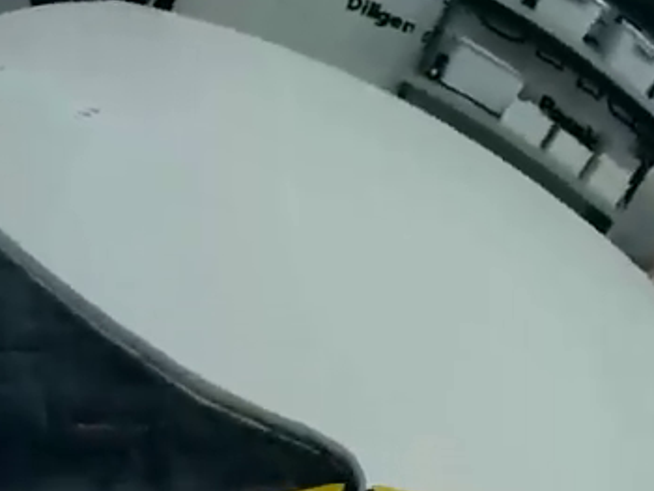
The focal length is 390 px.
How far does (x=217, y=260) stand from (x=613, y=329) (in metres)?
0.413

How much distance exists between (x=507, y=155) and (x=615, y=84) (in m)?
0.796

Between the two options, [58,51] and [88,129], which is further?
[58,51]

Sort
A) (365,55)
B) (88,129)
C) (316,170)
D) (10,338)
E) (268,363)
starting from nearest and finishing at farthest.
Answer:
(10,338)
(268,363)
(88,129)
(316,170)
(365,55)

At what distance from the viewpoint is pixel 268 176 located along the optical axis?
0.286 meters

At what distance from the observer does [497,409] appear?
18.9 cm

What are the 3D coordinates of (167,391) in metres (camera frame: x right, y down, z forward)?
(-0.055, 0.048, 0.121)

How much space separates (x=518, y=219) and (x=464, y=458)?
381mm

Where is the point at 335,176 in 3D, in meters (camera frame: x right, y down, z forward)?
(0.007, -0.058, 0.330)

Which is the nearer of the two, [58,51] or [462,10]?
[58,51]

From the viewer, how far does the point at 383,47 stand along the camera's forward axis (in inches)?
87.38

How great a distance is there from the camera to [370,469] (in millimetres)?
136

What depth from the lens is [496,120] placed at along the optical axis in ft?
5.771

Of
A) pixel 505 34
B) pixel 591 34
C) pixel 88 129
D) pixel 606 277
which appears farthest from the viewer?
pixel 505 34

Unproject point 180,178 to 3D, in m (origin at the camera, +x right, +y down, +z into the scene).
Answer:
(-0.095, -0.046, 0.244)

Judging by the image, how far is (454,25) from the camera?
2009mm

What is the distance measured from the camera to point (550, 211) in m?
0.590

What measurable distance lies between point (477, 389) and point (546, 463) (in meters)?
0.061

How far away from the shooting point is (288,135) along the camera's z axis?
36.4 centimetres

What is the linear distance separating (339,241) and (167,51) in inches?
17.10

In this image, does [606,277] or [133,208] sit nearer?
[133,208]

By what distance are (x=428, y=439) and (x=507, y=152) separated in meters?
2.269

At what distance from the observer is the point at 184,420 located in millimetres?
114
